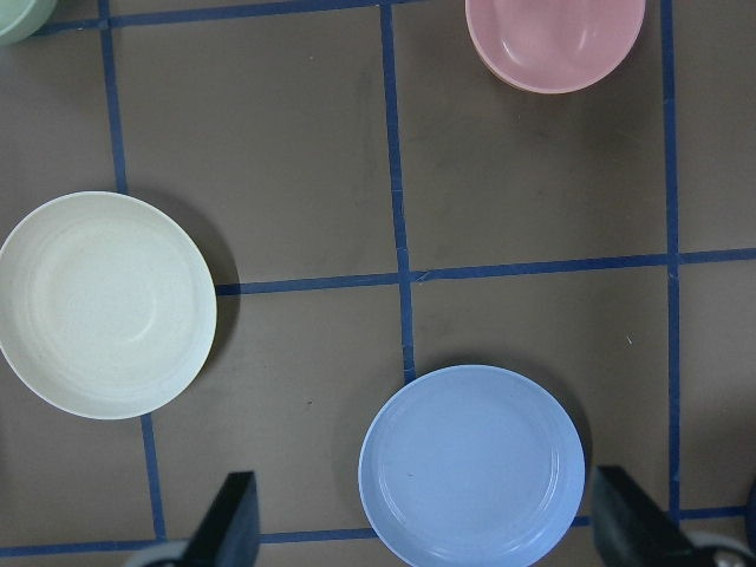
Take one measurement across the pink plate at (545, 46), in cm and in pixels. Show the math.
Real span ≈ 12.0 cm
Opposite edges: (475, 46), (631, 46)
Apparent span = 631 - 475 = 156 px
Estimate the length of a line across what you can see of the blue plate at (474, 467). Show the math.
Real span ≈ 20.3 cm
Opposite edges: (359, 466), (584, 466)
Apparent span = 584 - 359 = 225 px
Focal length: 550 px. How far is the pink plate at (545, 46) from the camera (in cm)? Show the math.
Depth = focal length * real span / apparent span = 550 * 12.0 / 156 = 42.3 cm
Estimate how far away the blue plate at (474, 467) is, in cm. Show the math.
Depth = focal length * real span / apparent span = 550 * 20.3 / 225 = 49.6 cm
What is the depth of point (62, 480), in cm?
52.1
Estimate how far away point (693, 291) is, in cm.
49.1
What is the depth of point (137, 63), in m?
0.48
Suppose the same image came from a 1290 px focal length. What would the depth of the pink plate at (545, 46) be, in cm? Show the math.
Depth = focal length * real span / apparent span = 1290 * 12.0 / 156 = 99.2 cm
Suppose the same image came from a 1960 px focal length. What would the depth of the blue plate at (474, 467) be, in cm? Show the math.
Depth = focal length * real span / apparent span = 1960 * 20.3 / 225 = 176.8 cm
